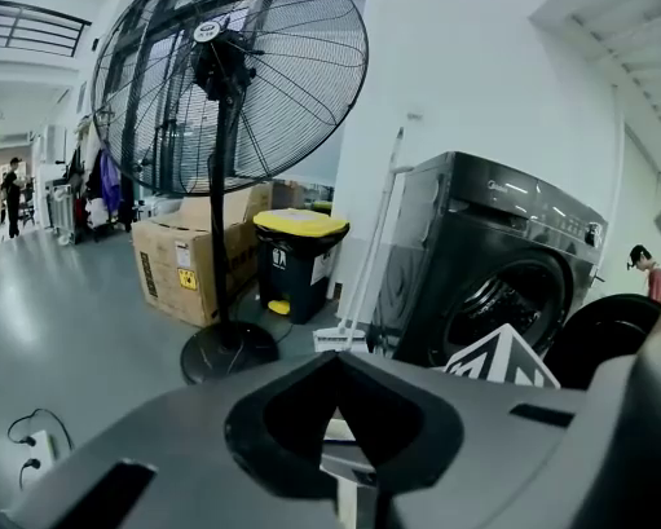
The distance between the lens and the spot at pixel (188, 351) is 27.5 inches.
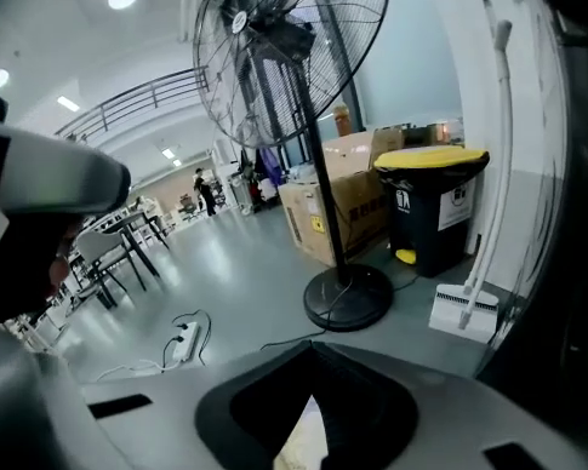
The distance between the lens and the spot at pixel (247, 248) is 68.7 inches.
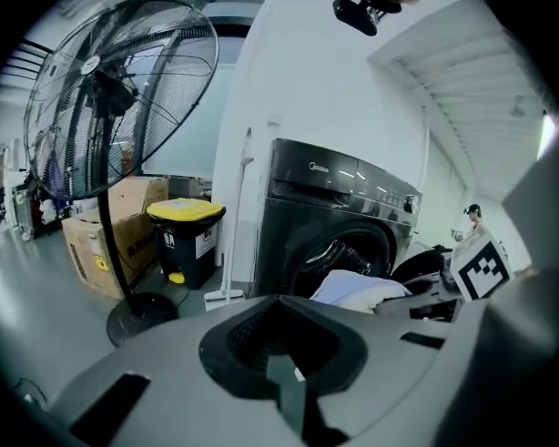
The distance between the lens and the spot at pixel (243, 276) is 38.8 inches.
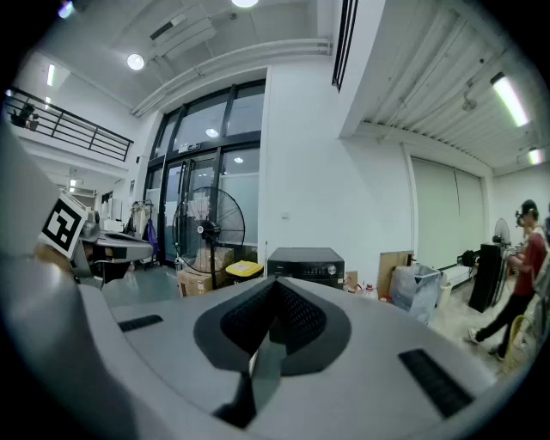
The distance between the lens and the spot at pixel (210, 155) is 95.2 inches.
